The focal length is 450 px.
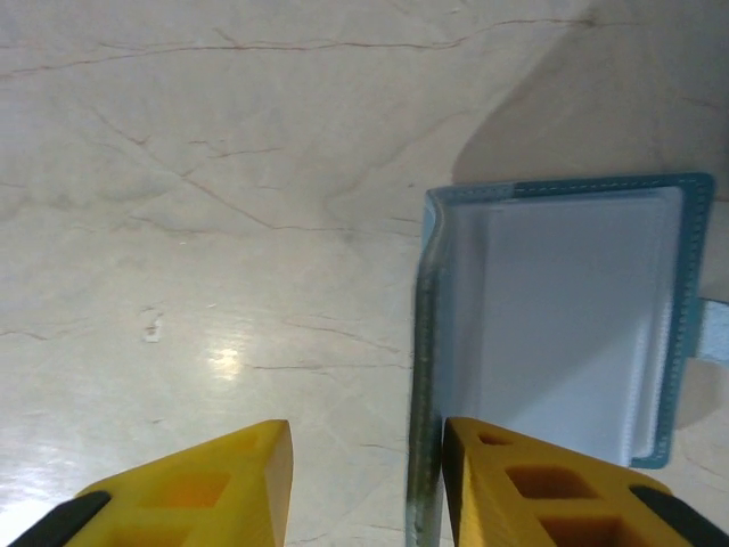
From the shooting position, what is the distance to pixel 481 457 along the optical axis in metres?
0.072

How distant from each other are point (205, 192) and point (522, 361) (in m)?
0.115

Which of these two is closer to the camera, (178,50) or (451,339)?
(178,50)

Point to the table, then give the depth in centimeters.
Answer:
(171,171), 13.2 centimeters

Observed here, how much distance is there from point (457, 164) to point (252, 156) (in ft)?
0.198

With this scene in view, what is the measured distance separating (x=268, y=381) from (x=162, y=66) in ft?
0.337

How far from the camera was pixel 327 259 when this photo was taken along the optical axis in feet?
0.464

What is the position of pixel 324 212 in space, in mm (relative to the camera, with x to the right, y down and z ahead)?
(-11, -19, 136)

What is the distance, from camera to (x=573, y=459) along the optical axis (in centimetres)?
7.1

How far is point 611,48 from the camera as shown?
0.401 feet

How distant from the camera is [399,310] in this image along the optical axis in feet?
0.483

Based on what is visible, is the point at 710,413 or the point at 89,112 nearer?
the point at 89,112

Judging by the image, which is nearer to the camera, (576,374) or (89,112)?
(89,112)

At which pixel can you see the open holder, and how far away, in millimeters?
(559, 318), 145 millimeters

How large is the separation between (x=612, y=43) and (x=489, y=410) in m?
0.118

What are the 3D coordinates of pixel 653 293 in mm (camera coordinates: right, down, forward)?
(96, 6, 144)

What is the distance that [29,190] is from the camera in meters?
0.133

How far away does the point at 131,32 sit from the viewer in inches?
4.72

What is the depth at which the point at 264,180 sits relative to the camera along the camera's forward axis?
0.133 m
